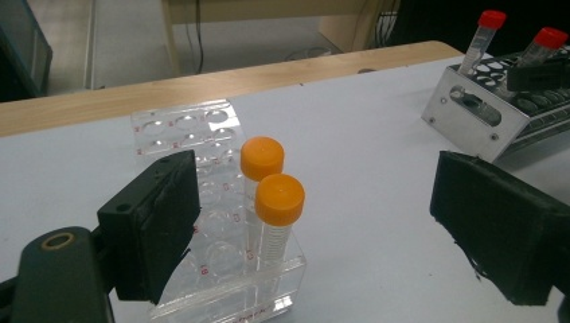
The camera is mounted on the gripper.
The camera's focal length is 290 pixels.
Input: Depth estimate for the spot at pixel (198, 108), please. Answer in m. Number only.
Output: 0.24
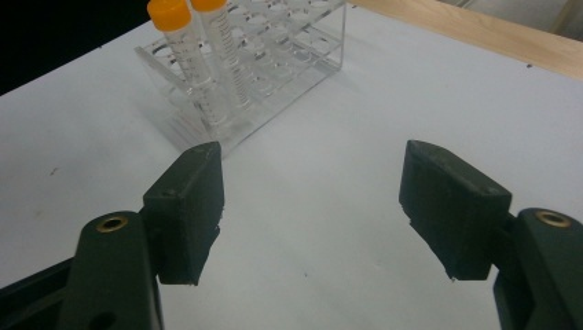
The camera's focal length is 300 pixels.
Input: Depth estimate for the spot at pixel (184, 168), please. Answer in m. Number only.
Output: 0.08
